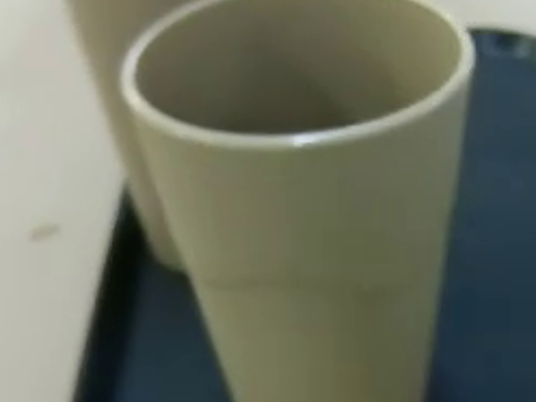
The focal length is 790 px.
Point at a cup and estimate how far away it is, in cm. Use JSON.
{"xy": [301, 109], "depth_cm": 23.4}
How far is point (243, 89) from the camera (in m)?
0.222
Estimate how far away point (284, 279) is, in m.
0.184
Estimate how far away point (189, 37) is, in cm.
20.3
